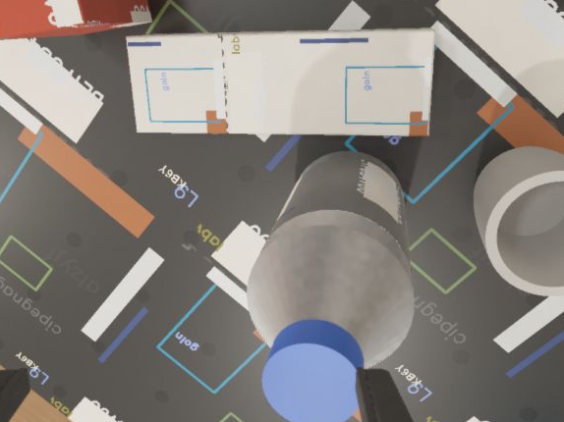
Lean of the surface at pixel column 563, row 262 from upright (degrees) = 1
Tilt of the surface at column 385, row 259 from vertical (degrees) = 31
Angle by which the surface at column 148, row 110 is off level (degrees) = 0
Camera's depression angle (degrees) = 67
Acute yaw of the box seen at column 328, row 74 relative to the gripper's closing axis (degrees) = 2
